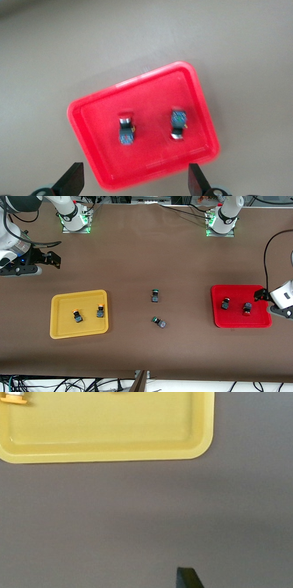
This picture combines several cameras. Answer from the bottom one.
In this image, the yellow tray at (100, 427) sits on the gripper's right.
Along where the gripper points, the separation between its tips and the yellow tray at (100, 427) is 38 centimetres.
